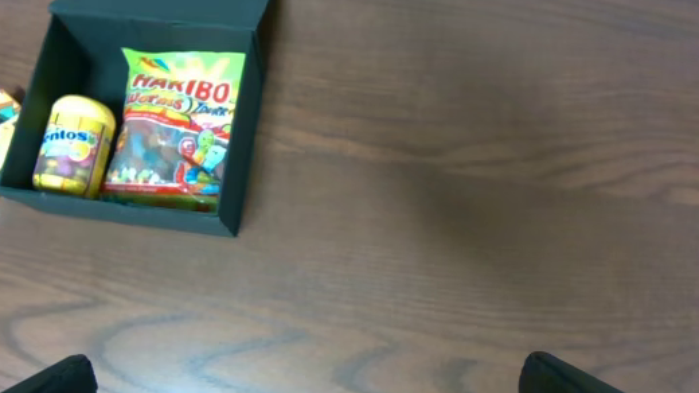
### Should the operator aim the camera further right or left to push the lid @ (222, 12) out of the frame sooner? Format: JSON
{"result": "right"}

### Going by the picture, should the lid be shifted right or left to make it less off-centre? Format: JSON
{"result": "right"}

### Moving the box @ (106, 19) away from the photo's centre by pulling: which side is the puller on, left or right? Format: JSON
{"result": "left"}

